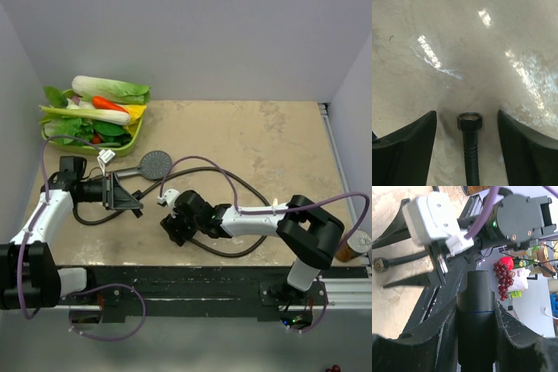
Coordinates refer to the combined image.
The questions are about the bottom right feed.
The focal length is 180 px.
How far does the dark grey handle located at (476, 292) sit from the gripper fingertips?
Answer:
3.9 cm
